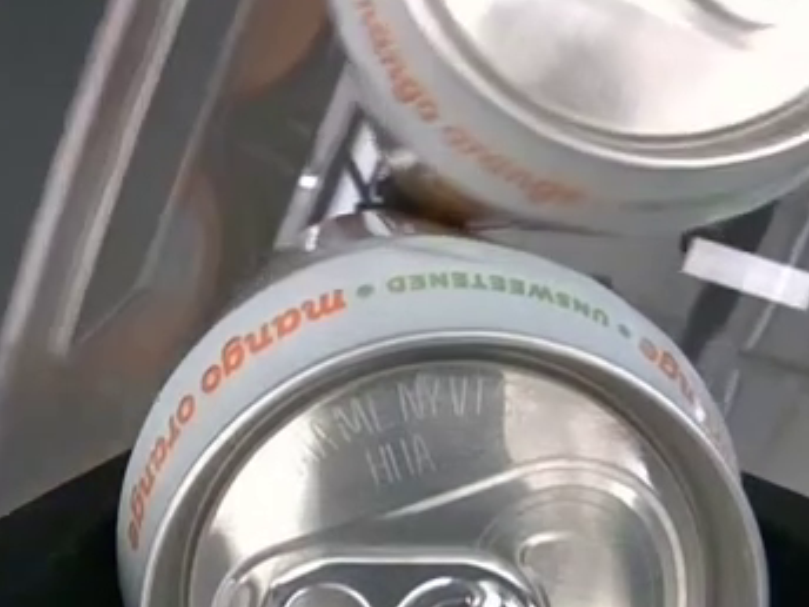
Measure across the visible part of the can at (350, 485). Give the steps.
True size ≈ 5.9 cm
Edges: (125, 487), (739, 484)
Size in the image = sqrt((739 - 125)^2 + (487 - 484)^2) = 614 px
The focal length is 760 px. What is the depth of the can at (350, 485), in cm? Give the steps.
Depth = focal length * true size / size in the image = 760 * 5.9 / 614 = 7.3 cm
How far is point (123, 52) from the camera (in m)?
0.198
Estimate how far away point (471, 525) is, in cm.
7.0
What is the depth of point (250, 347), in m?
0.074
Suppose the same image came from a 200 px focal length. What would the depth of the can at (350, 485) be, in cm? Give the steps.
Depth = focal length * true size / size in the image = 200 * 5.9 / 614 = 1.9 cm
